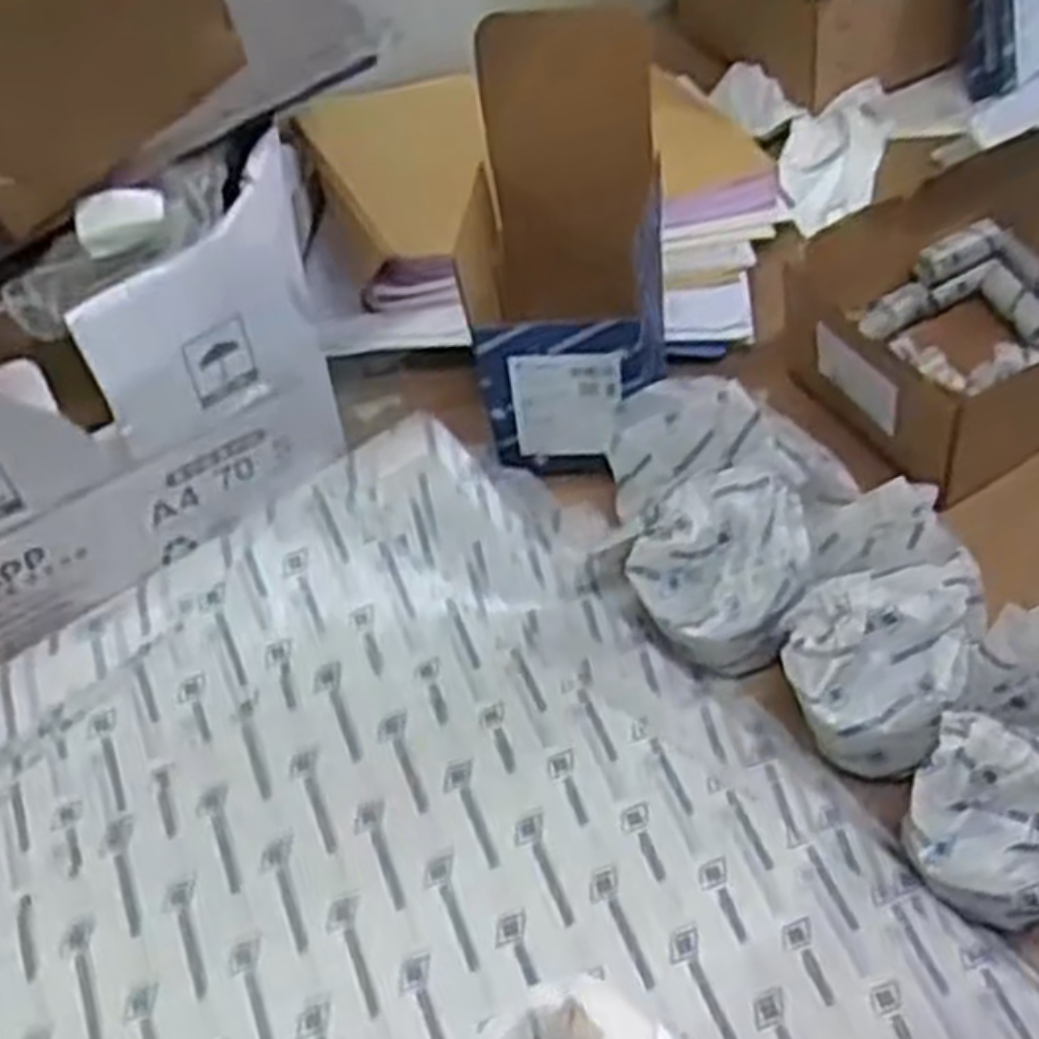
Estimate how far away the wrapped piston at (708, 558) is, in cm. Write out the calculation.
Edges: (733, 466), (733, 677)
Physical size ≈ 10.8 cm
Apparent size = 677 − 466 = 211 px
Focal length ≈ 1210 px
Distance from the camera = focal length × physical size ÷ apparent size = 1210 × 10.8 ÷ 211 = 61.9 cm
